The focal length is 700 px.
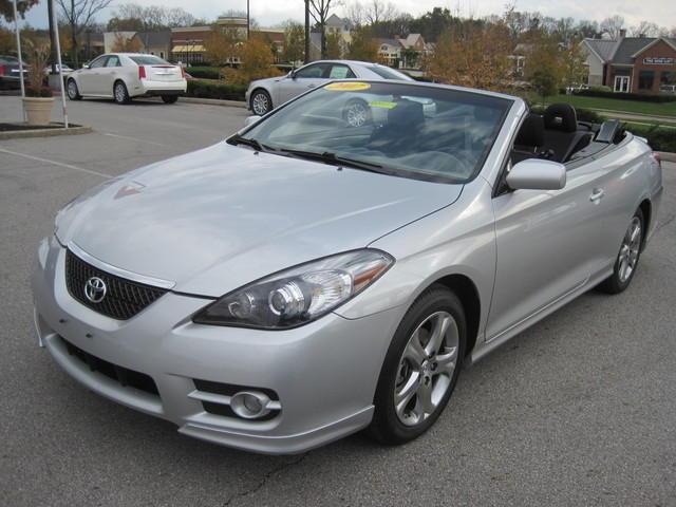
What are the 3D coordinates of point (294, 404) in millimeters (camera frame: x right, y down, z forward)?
(-159, 548, 2547)

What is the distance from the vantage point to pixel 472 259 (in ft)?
10.6

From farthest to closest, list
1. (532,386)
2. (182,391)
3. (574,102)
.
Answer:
1. (574,102)
2. (532,386)
3. (182,391)

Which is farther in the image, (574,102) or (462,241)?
(574,102)

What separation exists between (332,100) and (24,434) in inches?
106

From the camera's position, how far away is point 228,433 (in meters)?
2.59

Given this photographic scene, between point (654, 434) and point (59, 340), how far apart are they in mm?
2774

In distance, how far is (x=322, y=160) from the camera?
151 inches

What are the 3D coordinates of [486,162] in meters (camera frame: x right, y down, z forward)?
(0.77, -0.47, 3.61)

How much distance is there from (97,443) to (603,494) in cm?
211

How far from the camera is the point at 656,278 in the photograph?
5.87 m

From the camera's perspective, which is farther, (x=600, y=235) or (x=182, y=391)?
(x=600, y=235)

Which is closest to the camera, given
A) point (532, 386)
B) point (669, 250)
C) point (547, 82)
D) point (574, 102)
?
point (532, 386)

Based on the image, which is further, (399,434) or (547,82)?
(547,82)

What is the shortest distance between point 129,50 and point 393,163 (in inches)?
3191

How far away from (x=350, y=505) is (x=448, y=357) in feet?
2.90

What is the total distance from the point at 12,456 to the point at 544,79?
35200 millimetres

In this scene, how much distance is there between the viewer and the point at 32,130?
12.7 meters

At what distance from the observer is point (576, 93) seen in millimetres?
74250

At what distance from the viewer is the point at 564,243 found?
4066 mm

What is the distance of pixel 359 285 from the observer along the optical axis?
270cm

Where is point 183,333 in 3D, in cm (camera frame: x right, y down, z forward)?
(-56, 29, 255)

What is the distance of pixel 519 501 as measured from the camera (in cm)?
277
